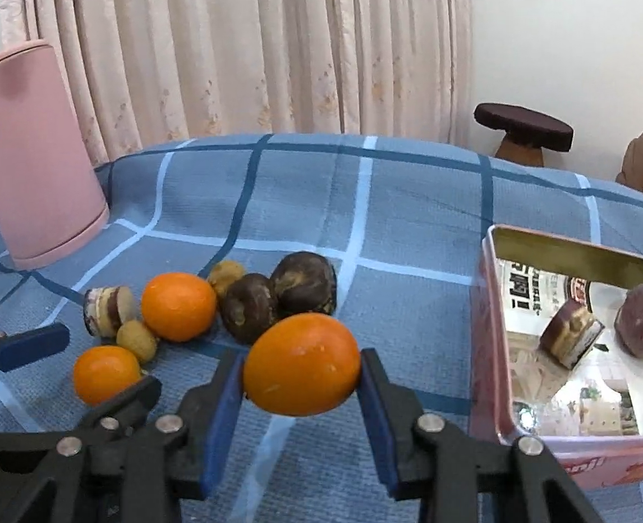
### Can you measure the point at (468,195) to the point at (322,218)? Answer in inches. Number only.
4.9

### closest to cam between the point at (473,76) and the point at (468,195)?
point at (468,195)

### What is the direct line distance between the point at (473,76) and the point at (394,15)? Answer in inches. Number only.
38.4

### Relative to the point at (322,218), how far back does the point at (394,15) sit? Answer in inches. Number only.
43.0

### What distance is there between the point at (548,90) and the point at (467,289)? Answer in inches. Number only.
94.0

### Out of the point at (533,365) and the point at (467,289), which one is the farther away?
point at (467,289)

